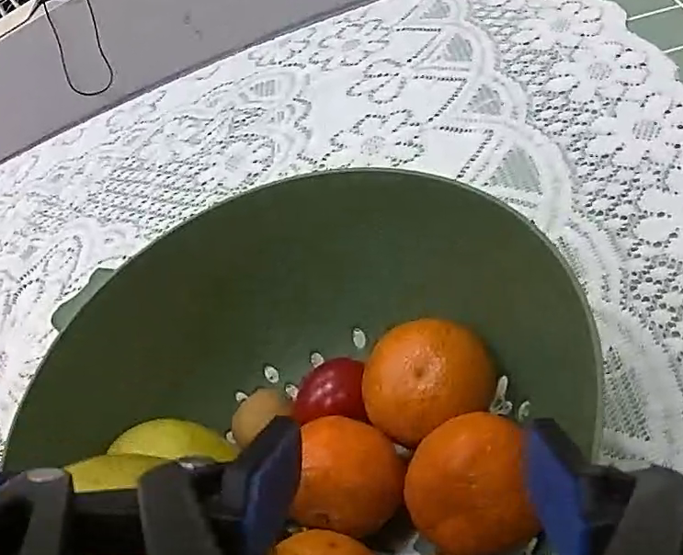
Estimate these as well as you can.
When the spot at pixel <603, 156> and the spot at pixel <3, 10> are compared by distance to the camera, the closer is the spot at pixel <603, 156>.
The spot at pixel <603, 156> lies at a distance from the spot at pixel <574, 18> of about 15.0cm.
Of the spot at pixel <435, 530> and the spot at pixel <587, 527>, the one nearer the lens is the spot at pixel <587, 527>.
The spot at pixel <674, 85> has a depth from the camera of 33.4cm.
